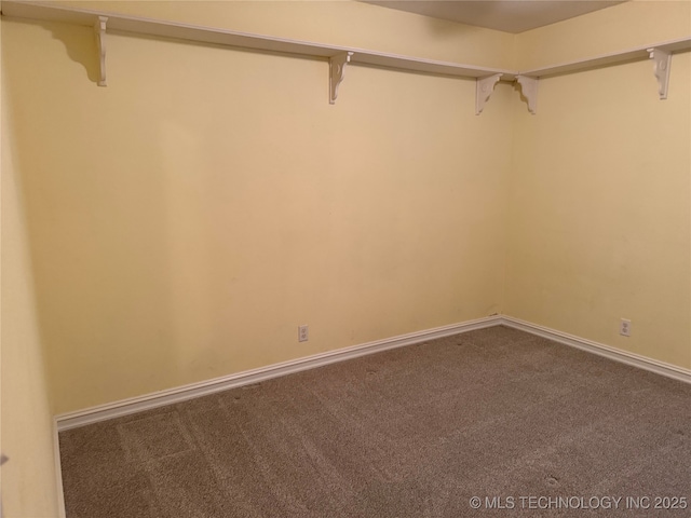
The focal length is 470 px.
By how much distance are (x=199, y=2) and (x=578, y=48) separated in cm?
261

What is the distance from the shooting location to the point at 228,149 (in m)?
2.75

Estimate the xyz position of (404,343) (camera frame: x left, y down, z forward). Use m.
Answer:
(-0.46, 0.66, 3.67)

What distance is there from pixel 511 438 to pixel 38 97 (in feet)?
9.34

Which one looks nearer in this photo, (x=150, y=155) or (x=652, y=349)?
(x=150, y=155)

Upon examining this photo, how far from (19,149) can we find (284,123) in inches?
54.3

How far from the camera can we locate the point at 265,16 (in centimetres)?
272

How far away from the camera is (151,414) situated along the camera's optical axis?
2.64m

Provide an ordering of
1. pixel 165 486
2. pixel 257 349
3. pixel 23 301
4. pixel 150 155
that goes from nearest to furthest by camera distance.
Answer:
pixel 23 301, pixel 165 486, pixel 150 155, pixel 257 349

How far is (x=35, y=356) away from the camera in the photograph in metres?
1.63

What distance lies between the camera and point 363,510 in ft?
6.25

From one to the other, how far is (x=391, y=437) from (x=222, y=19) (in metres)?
2.42

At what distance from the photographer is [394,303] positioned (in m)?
3.61

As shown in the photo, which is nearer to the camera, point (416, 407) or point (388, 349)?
point (416, 407)

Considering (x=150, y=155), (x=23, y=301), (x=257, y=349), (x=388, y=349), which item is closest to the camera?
(x=23, y=301)

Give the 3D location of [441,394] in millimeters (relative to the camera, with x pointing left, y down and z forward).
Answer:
(-582, 826, 2881)

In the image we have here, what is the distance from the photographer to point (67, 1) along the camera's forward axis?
220cm

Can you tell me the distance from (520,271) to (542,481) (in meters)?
2.25

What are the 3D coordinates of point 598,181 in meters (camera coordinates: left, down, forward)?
(-1.83, -0.56, 3.41)

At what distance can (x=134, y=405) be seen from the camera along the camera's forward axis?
2670 millimetres

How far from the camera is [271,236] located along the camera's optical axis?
2984 mm

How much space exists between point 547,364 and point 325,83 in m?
2.44

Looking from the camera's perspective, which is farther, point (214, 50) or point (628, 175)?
point (628, 175)
